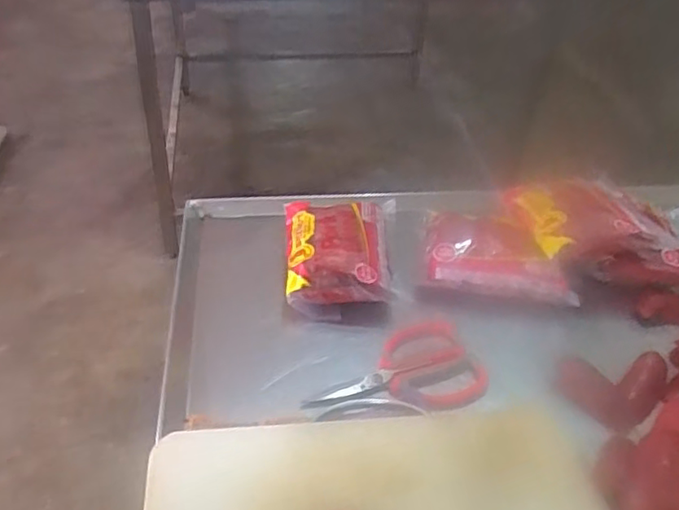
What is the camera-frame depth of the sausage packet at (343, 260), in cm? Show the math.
Edge pixels: (337, 204), (337, 321)
Real size parallel to the image plane ≈ 11.3 cm
Apparent size = 321 − 204 = 117 px
Focal length ≈ 620 px
Depth = focal length × real size / apparent size = 620 × 11.3 / 117 = 59.9 cm
